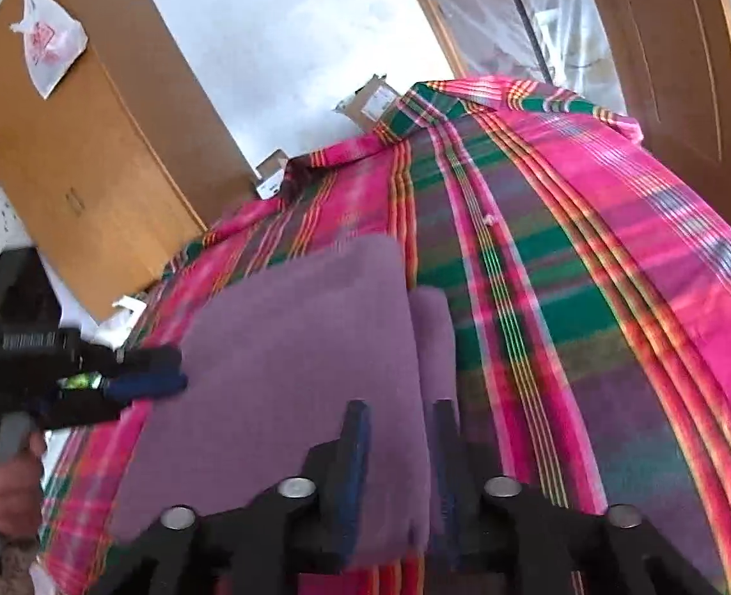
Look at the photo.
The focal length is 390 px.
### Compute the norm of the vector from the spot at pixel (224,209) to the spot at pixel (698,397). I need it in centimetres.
144.7 cm

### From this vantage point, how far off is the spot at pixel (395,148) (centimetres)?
60.6 cm

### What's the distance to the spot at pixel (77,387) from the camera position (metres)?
0.221 m

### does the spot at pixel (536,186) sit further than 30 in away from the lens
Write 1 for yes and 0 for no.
0

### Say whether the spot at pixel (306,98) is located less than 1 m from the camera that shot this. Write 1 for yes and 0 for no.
0

